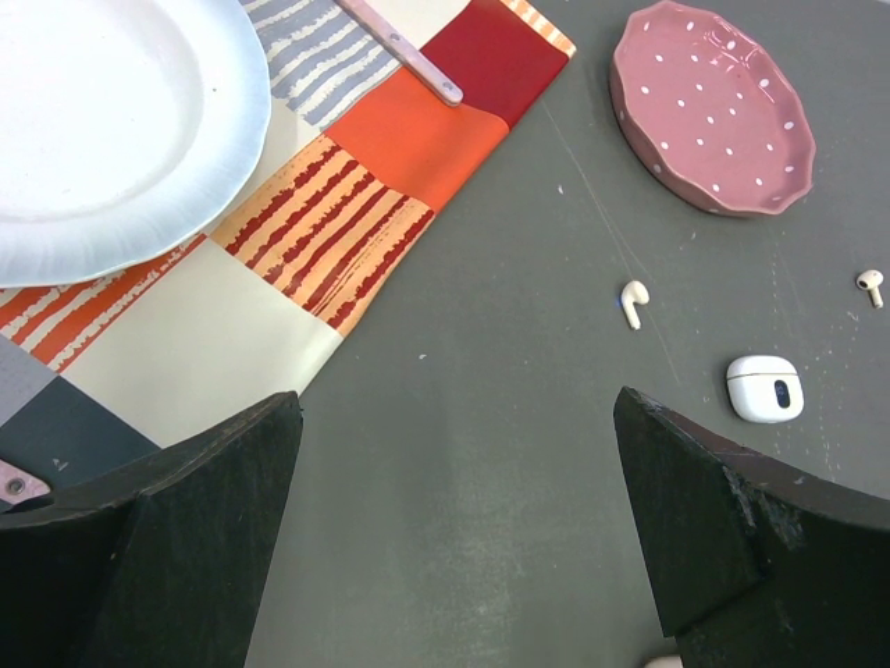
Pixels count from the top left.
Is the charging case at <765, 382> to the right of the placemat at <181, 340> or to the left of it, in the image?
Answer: right
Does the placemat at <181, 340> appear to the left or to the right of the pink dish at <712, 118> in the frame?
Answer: left
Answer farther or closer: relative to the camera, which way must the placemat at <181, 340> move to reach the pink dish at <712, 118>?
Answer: farther
